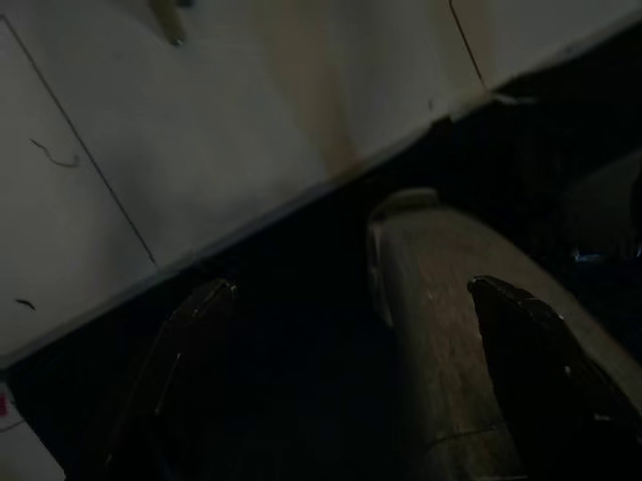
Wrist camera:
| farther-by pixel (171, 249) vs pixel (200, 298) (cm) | 52.0 |
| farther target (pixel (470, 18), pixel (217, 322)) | pixel (470, 18) |
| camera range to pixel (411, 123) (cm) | 60.4 |
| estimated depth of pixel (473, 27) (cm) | 58.8 |
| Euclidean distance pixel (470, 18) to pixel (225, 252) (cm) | 49.4 |
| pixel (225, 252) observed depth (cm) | 61.3 |
